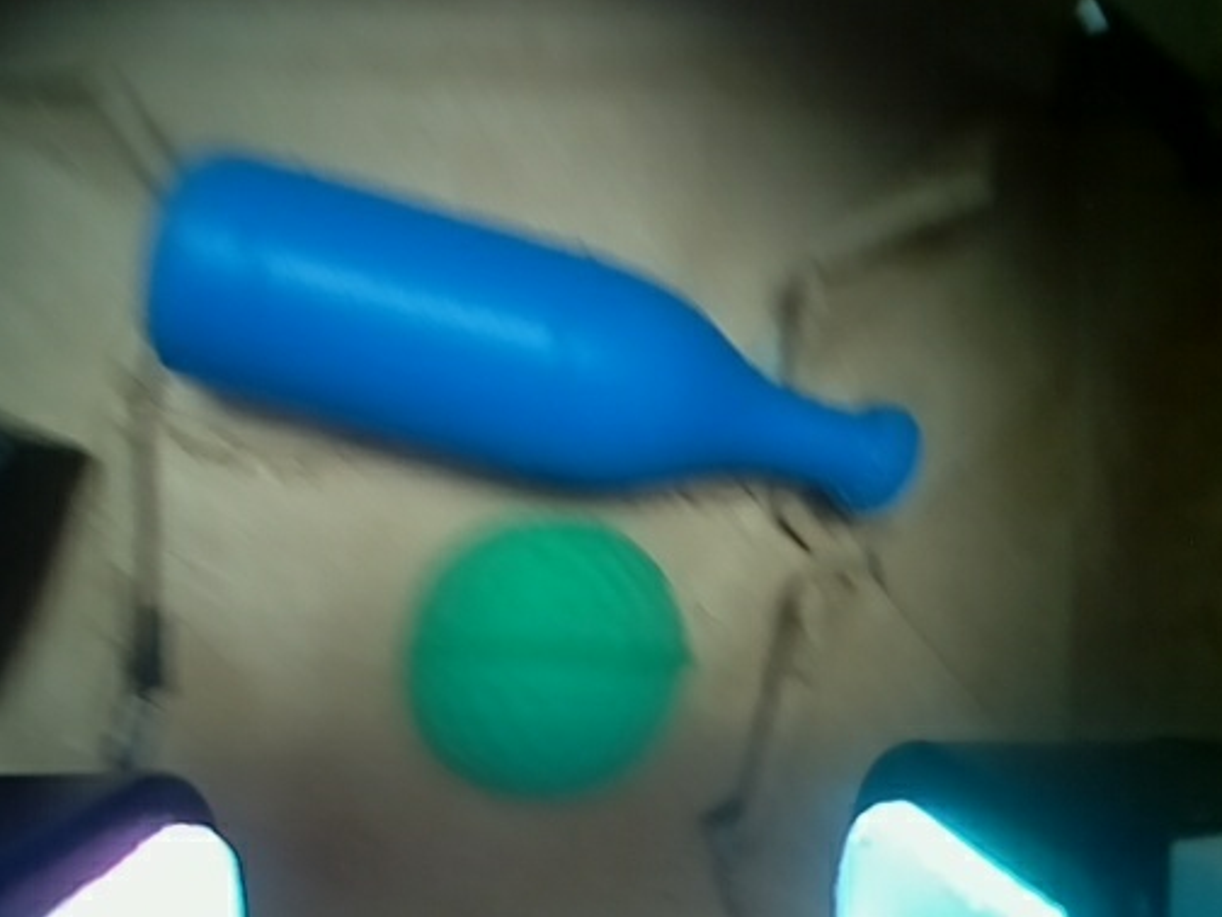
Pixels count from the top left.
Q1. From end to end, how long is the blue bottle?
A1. 11.6 cm.

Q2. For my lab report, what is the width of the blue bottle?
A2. 3.2 cm.

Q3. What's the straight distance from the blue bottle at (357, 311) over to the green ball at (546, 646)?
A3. 5.0 cm.

